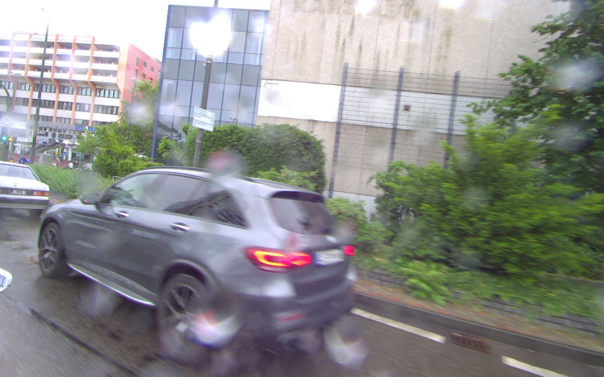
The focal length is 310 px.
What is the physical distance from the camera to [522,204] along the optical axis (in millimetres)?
5546

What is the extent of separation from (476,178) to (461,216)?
764mm

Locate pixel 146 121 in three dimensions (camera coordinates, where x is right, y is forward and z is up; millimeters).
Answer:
(-23647, 46822, 10987)

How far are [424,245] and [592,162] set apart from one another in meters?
7.47

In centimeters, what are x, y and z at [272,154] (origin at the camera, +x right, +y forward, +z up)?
(-119, 1209, 161)

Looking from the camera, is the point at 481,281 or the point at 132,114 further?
the point at 132,114

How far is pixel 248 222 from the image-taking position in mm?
2584

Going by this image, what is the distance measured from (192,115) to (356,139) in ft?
23.4

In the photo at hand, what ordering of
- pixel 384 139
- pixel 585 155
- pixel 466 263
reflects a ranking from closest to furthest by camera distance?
pixel 466 263
pixel 585 155
pixel 384 139

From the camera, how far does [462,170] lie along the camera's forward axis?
20.0 ft

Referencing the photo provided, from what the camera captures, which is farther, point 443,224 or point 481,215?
point 443,224

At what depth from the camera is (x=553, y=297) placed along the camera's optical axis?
488cm

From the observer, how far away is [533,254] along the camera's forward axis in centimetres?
502

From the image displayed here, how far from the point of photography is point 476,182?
19.0ft

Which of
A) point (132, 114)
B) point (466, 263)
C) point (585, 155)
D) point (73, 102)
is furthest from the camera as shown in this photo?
point (73, 102)

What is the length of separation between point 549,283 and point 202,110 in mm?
9954

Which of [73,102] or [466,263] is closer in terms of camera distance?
[466,263]

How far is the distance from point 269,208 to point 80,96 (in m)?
91.9

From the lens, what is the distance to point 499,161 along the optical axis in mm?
5478

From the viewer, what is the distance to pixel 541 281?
573 centimetres

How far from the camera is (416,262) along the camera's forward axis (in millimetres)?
6266

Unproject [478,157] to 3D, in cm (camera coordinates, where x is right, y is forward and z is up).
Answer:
(330, 582, 72)

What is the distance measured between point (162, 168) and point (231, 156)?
29.8 ft
